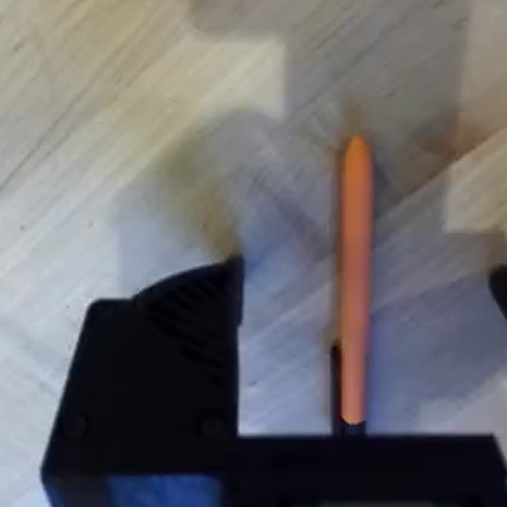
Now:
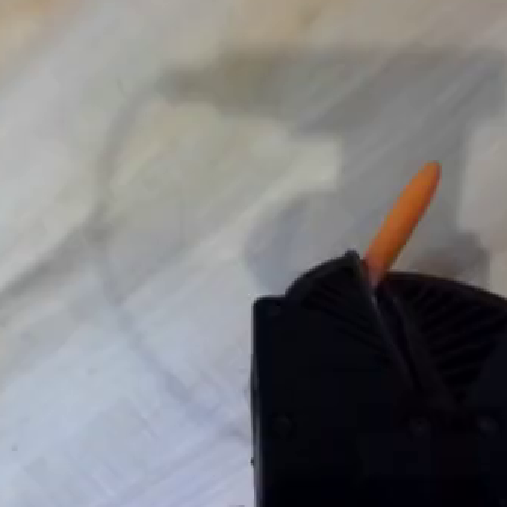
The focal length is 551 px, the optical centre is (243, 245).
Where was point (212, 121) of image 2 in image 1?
out of view
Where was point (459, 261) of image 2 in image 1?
[482, 122]
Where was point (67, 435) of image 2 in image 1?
out of view
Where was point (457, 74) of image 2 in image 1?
out of view
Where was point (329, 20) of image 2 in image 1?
out of view
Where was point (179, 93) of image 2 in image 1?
out of view
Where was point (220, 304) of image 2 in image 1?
[129, 216]
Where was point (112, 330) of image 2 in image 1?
out of view
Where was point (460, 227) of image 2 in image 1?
[487, 69]
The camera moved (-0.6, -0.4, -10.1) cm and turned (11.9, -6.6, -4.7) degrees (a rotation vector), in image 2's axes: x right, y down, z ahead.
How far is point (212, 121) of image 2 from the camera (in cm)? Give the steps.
Match in image 1: out of view, so can't triangulate
Depth by eye ~ 28.7 cm
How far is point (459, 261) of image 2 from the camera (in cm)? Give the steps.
Match in image 1: (482, 122)
Lens distortion: small
With the camera's turn undone = (482, 122) rotated by (-11.9, 6.6, 4.7) degrees = (561, 258)
Disparity in x = 561 - 459 = 102 px
Pixels from centre = 561 - 243 = 318 px
Depth = (focal length * move right - pixels from centre * move ahead) / disparity = (551 * (-0.6) - 318 * (-10.1)) / 102 = (-330.6 - (-3211.8)) / 102 = 2881.2 / 102 = 28.2 cm
